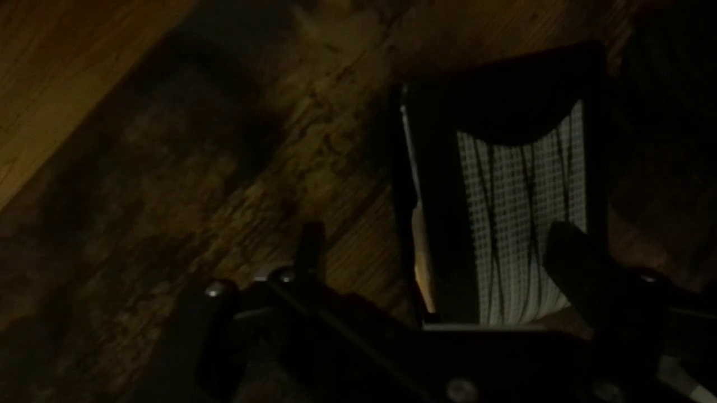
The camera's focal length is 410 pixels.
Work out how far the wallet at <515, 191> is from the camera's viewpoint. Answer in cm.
14.9 centimeters
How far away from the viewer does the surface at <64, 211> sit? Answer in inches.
5.2 inches
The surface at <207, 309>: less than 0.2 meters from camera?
Yes
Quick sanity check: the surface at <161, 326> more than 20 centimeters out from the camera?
No
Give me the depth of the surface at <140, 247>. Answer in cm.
14.2 centimeters
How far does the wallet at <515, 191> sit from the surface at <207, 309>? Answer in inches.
4.3 inches
